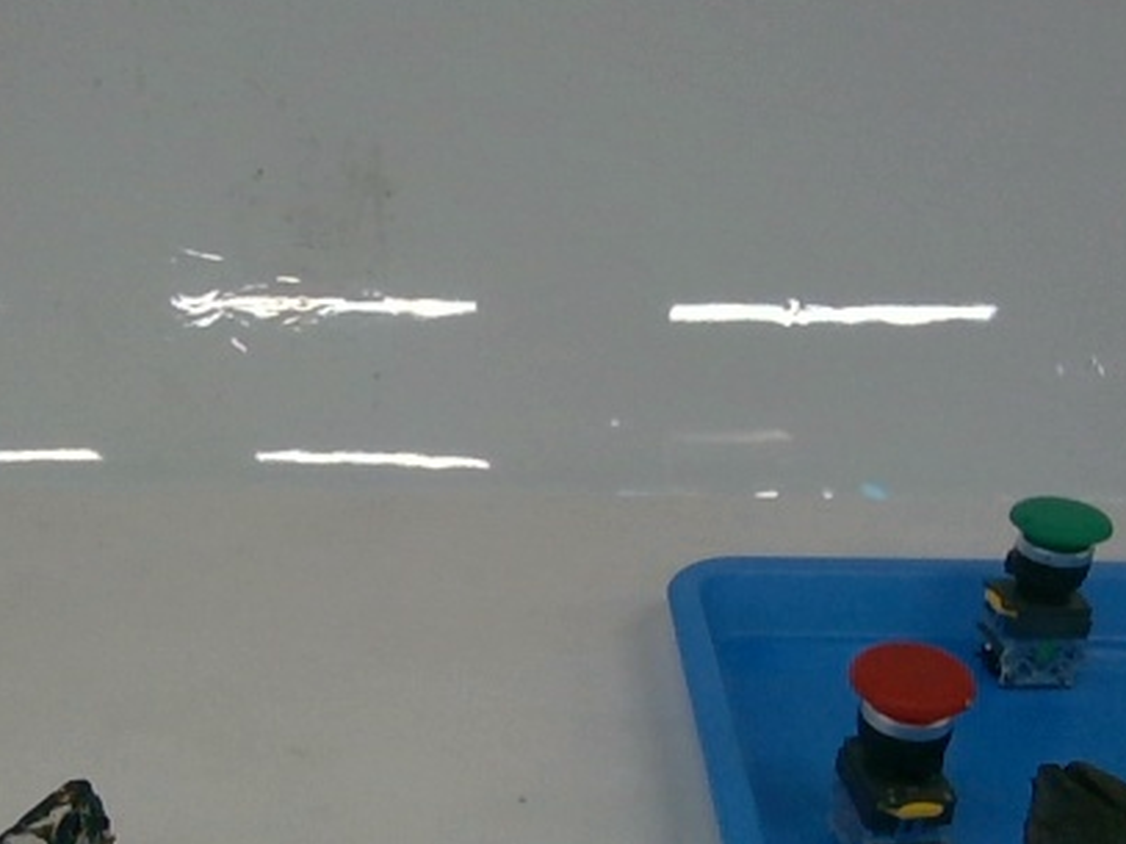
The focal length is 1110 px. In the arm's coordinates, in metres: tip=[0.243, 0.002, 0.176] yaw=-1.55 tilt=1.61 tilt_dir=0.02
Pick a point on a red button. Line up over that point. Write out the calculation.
Red button: pixel (903, 751)
Where the gripper would land: below the picture
Offset right in the picture ~ 0.126 m
Offset up in the picture ~ 0.201 m
Picture right, in the arm's axes = (cos(yaw), sin(yaw)) = (cos(-1.55), sin(-1.55)) = (0.021, -1.000)
Picture up, in the arm's axes = (-sin(yaw), cos(yaw)) = (1.000, 0.021)
Move = offset right * picture right + offset up * picture up = 0.126 * (0.021, -1.000) + 0.201 * (1.000, 0.021) = (0.204, -0.122) m
New position = tip + move = (0.243, 0.002) + (0.204, -0.122) = (0.447, -0.120) m
Distance to move = sqrt(0.204**2 + (-0.122)**2) = 0.238 m
Lined up to begin with (within 0.02 m)? 0.238 >= 0.02, so no
